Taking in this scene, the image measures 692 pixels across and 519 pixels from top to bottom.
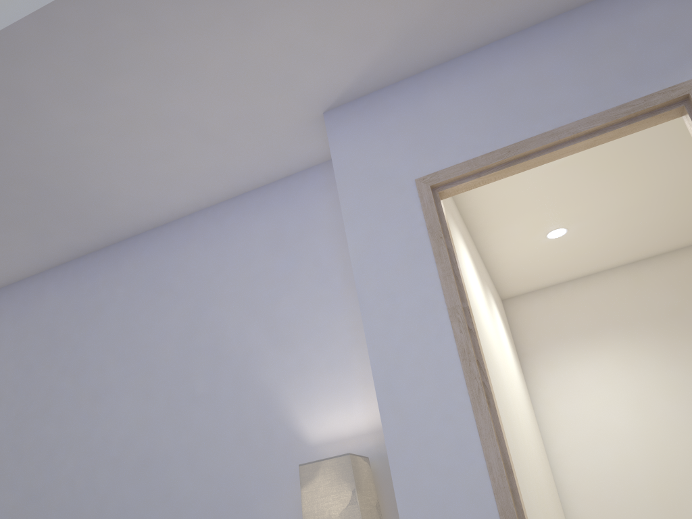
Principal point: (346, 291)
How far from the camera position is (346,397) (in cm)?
230

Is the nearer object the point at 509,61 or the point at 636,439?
the point at 509,61

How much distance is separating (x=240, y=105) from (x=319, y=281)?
762 mm

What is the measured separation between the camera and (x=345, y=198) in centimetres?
223

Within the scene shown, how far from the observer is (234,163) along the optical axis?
2602 mm

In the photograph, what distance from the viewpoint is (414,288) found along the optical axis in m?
2.01

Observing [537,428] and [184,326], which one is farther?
[537,428]

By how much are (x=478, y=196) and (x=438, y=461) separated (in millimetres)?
1785

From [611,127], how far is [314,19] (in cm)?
104

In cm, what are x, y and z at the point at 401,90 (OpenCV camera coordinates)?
(21, -77, 229)

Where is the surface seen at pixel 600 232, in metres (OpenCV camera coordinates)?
(1.65, -0.39, 3.87)

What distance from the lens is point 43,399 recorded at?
2.88 meters

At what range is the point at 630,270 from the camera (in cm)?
445

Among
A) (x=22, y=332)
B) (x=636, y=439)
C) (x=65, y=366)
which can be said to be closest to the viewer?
(x=65, y=366)

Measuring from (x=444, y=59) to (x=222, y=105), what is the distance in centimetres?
85

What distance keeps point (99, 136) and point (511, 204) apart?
2149mm

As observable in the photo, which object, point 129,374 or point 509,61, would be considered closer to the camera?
point 509,61

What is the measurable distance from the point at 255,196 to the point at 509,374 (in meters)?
1.65

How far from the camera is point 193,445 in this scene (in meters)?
2.49

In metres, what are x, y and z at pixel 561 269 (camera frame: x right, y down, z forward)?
(1.57, -0.16, 4.36)

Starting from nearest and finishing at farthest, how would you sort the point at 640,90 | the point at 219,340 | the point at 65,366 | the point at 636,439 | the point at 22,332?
the point at 640,90 < the point at 219,340 < the point at 65,366 < the point at 22,332 < the point at 636,439

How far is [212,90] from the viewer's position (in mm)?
2194

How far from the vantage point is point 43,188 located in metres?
2.55
